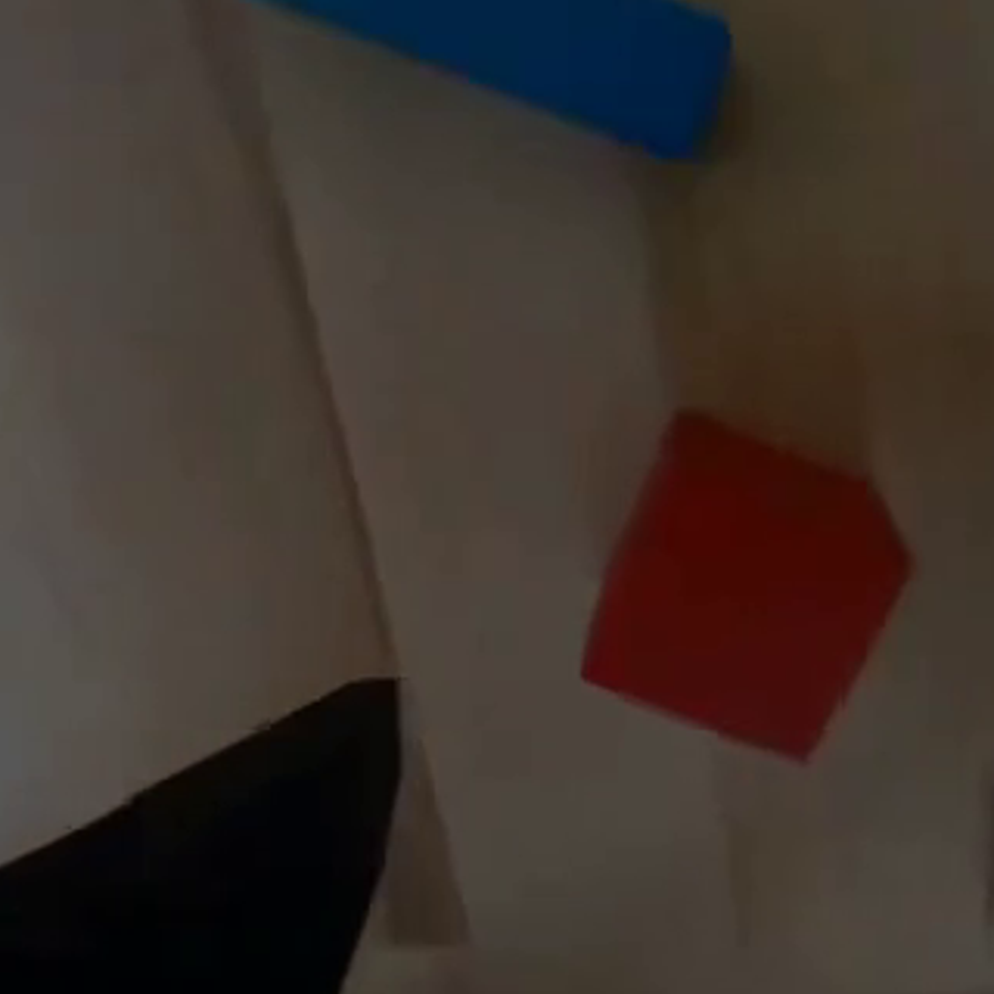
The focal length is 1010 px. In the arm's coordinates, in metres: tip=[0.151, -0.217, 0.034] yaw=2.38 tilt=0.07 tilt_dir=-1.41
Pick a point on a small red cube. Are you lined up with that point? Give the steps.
Small red cube: at (743, 582)
Going straight down, the gripper lands at: (715, 680)
Error right in the image ≈ 0.003 m
Error up in the image ≈ 0.011 m
Image right, in the arm's axes = (cos(yaw), sin(yaw)) = (cos(2.38), sin(2.38)) = (-0.724, 0.690)
Image up, in the arm's axes = (-sin(yaw), cos(yaw)) = (-0.690, -0.724)
Move = error right · image right + error up · image up = 0.003 · (-0.724, 0.690) + 0.011 · (-0.690, -0.724) = (-0.010, -0.006) m
Goal = tip + move = (0.151, -0.217) + (-0.010, -0.006) = (0.141, -0.223) m
Length of the move = √((-0.010)² + (-0.006)²) = 0.012 m
Lined up (within 0.02 m)? 0.012 < 0.02, so yes
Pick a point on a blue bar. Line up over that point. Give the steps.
Blue bar: at (526, 51)
Going straight down, the gripper lands at: (715, 680)
Error right in the image ≈ -0.020 m
Error up in the image ≈ 0.068 m
Image right, in the arm's axes = (cos(yaw), sin(yaw)) = (cos(2.38), sin(2.38)) = (-0.724, 0.690)
Image up, in the arm's axes = (-sin(yaw), cos(yaw)) = (-0.690, -0.724)
Move = error right · image right + error up · image up = -0.020 · (-0.724, 0.690) + 0.068 · (-0.690, -0.724) = (-0.032, -0.063) m
Goal = tip + move = (0.151, -0.217) + (-0.032, -0.063) = (0.119, -0.280) m
Length of the move = √((-0.032)² + (-0.063)²) = 0.071 m
Lined up before the move (within 0.02 m)? 0.071 ≥ 0.02, so no
